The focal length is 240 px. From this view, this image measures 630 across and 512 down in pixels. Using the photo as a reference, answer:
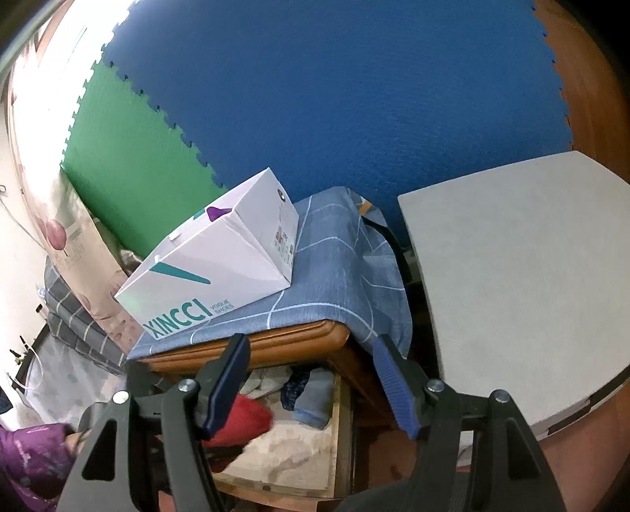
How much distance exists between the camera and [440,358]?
16.8 centimetres

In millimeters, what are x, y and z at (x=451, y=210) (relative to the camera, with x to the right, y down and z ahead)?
(207, -89, 304)

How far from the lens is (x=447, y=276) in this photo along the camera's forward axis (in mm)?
227

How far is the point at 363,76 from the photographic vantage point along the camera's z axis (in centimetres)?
37.0

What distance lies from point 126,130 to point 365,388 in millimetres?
904

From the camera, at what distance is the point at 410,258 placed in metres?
0.619

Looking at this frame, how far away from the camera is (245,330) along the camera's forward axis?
0.257 metres

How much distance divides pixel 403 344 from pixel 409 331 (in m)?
0.026

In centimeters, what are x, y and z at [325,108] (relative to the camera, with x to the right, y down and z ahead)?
(3.3, -35.2, 43.6)

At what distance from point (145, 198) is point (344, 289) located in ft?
2.536

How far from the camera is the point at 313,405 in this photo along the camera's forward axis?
346 mm

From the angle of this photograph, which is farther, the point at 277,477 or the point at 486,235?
the point at 277,477

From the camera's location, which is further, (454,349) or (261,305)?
(261,305)

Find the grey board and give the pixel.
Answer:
(520, 276)

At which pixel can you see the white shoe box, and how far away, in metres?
(221,264), 0.273 metres

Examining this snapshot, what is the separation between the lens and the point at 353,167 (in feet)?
1.698

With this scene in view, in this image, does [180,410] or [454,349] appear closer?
[180,410]

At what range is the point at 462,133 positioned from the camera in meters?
0.397

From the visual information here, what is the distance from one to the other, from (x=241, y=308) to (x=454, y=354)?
255mm
